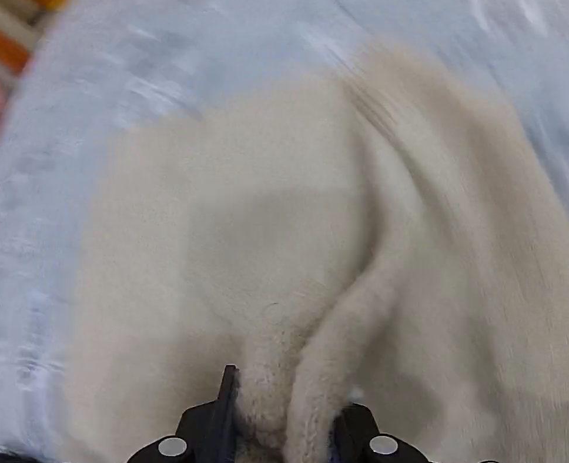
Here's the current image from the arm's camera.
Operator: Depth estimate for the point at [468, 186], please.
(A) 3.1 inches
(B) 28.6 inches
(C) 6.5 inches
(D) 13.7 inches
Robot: C
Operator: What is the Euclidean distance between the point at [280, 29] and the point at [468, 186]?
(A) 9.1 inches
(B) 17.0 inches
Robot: A
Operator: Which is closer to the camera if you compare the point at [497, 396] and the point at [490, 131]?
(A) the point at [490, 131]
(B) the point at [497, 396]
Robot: B
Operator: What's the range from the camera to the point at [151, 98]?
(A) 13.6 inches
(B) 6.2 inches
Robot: A
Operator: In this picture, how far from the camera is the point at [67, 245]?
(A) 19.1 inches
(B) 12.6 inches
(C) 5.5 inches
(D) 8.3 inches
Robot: B
